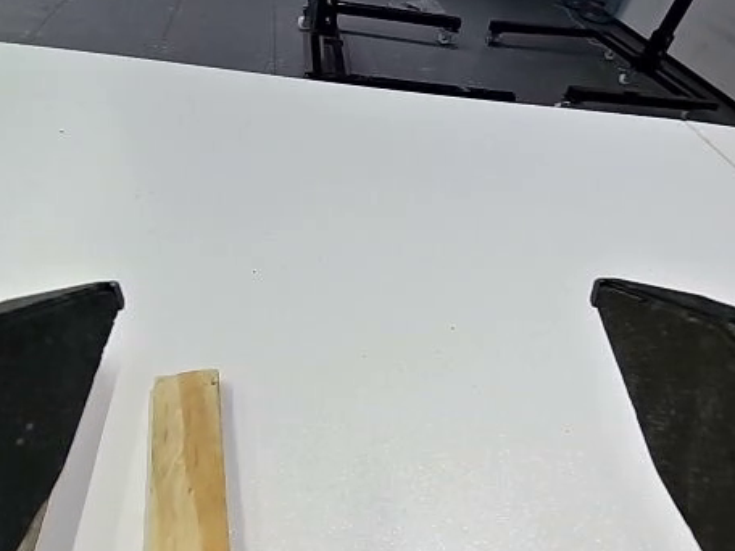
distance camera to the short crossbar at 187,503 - 15.5 cm
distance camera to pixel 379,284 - 26.7 cm
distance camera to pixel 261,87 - 40.3 cm
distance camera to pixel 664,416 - 7.8 cm
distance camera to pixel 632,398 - 8.7 cm
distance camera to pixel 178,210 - 28.0 cm
